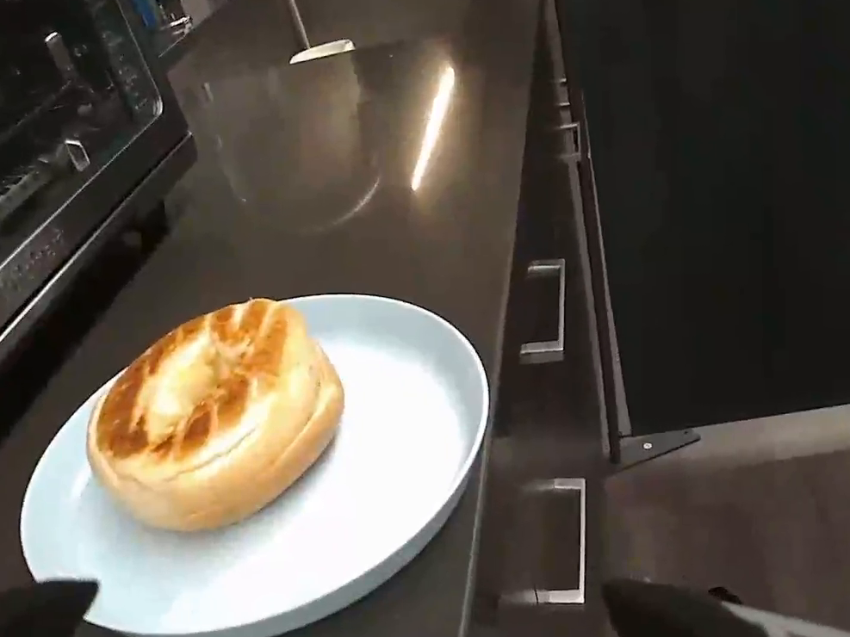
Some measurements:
**If a plate must go to the right of both the handle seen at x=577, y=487 and the bagel in the image, which one must it go beside, the bagel or the handle?**
the handle

**Which arrow key, right or left, moves a cursor on this image from the handle toward the bagel?**
left

**Were the two exactly the same model, which would appear tinier in this gripper's view, the handle or the bagel?**
the handle

**A laser rangefinder at the camera fires one pulse that strikes both the handle and the bagel. Does the reflection off the handle come back earlier?**
no

